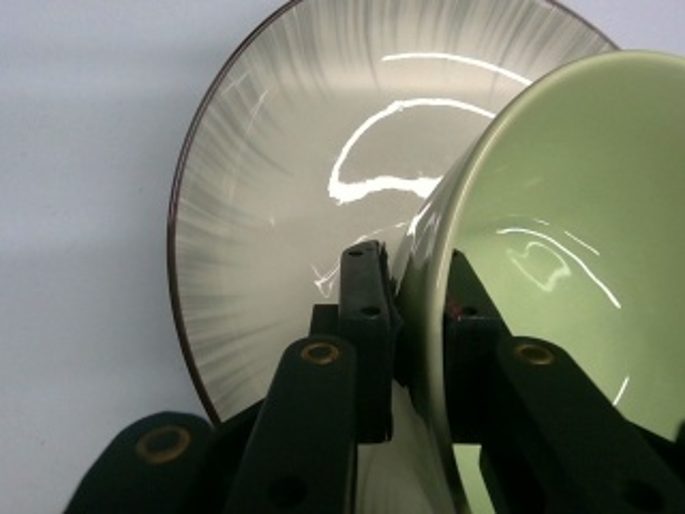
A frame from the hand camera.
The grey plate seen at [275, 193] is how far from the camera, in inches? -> 5.5
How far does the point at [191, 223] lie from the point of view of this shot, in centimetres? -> 11.9
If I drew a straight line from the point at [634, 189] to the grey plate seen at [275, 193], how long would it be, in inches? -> 3.8
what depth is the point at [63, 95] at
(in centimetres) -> 13.7
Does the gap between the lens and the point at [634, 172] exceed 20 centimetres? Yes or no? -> no
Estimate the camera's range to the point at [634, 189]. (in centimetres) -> 11.5
